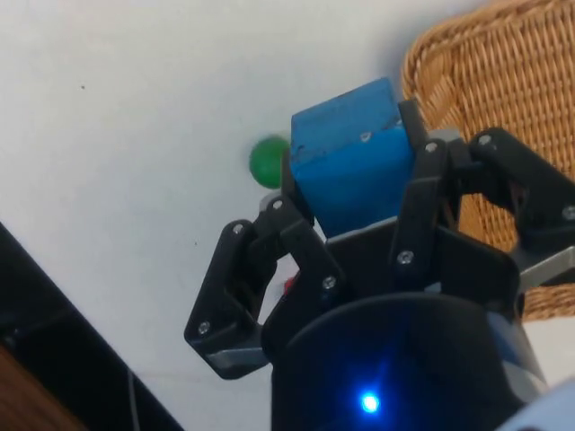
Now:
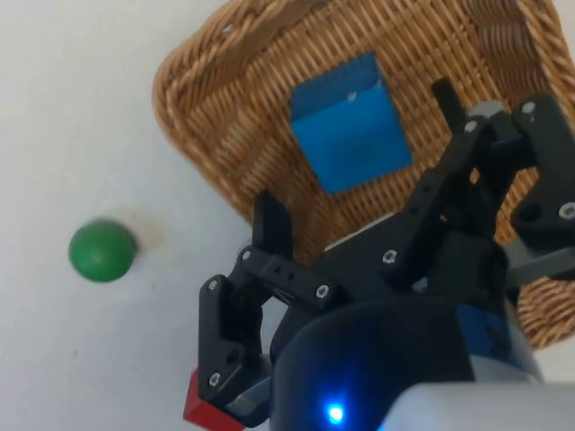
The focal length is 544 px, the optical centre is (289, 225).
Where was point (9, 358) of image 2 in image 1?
[137, 234]
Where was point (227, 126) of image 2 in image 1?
[434, 85]
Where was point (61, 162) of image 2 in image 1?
[269, 80]
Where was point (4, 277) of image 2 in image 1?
[170, 164]
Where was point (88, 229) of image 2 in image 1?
[274, 140]
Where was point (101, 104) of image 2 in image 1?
[325, 41]
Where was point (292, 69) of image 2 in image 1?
[496, 53]
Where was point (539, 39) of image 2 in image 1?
out of view
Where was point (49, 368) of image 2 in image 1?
[168, 250]
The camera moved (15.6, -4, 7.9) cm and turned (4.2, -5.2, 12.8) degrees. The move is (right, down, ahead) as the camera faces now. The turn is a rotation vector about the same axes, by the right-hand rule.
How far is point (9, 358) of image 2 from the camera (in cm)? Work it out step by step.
Match in image 1: (137, 234)
Lens distortion: small
Without the rotation = (137, 234) rotated by (-4.2, 5.2, -12.8) degrees = (198, 301)
Disparity in x = 198 - 9 = 189 px
Pixels from centre = 198 - 289 = -91 px
Depth = (focal length * move right - pixels from centre * move ahead) / disparity = (544 * 15.6 - (-91) * 7.9) / 189 = (8486.4 - (-718.9)) / 189 = 9205.3 / 189 = 48.7 cm
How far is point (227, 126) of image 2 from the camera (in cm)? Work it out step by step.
Match in image 1: (434, 85)
Lens distortion: small
Without the rotation = (434, 85) rotated by (-4.2, 5.2, -12.8) degrees = (454, 89)
Disparity in x = 454 - 227 = 227 px
Pixels from centre = 454 - 289 = 165 px
Depth = (focal length * move right - pixels from centre * move ahead) / disparity = (544 * 15.6 - 165 * 7.9) / 227 = (8486.4 - 1303.5) / 227 = 7182.9 / 227 = 31.6 cm
